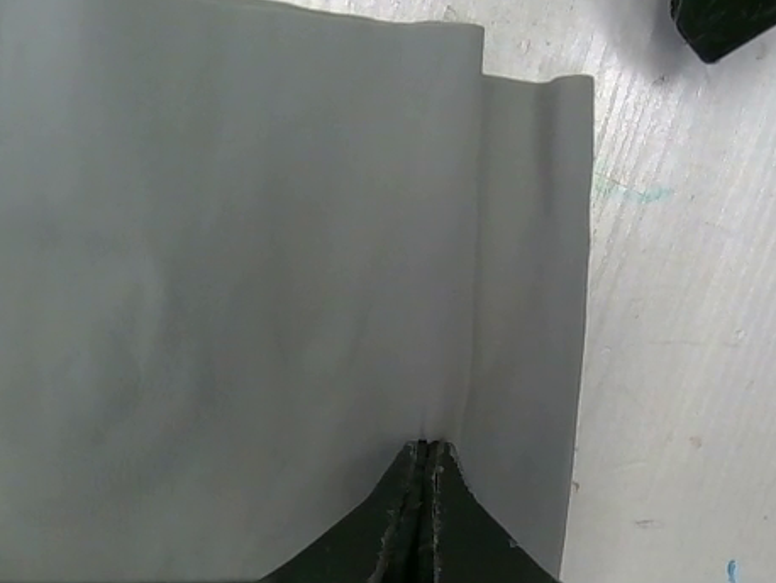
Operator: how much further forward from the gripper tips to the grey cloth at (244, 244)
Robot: roughly 2.9 cm
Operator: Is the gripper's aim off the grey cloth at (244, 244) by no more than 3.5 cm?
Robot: nope
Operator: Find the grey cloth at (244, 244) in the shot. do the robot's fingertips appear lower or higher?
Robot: lower
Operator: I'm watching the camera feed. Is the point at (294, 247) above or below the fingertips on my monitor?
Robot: above
